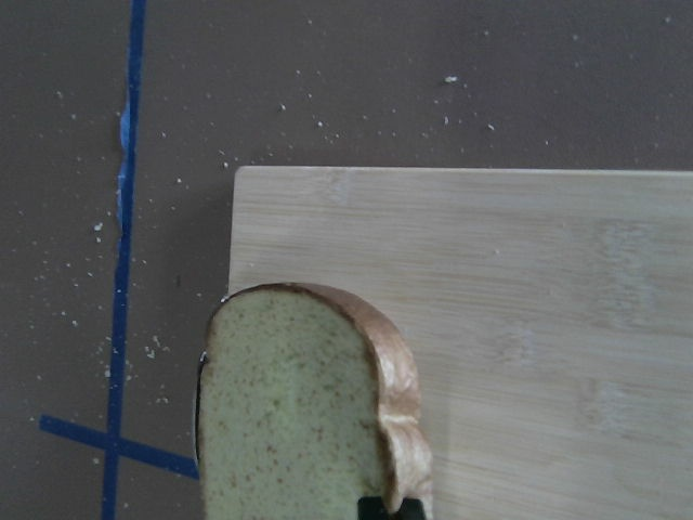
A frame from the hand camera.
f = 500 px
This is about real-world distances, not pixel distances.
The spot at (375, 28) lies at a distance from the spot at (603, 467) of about 199 mm.
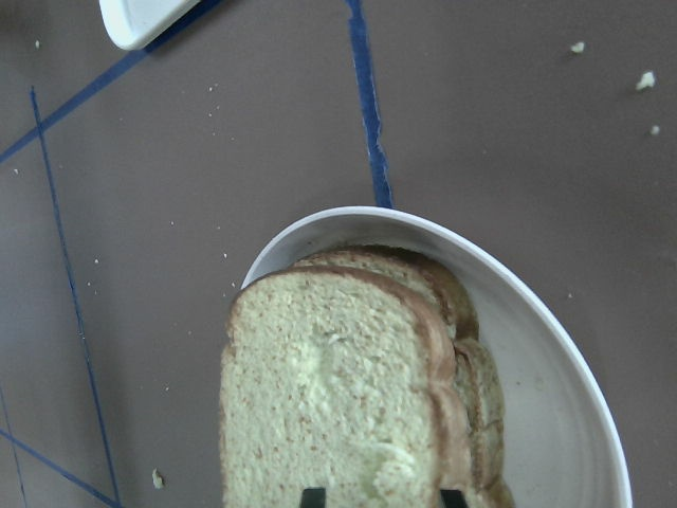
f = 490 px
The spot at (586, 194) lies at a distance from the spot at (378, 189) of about 89 mm.
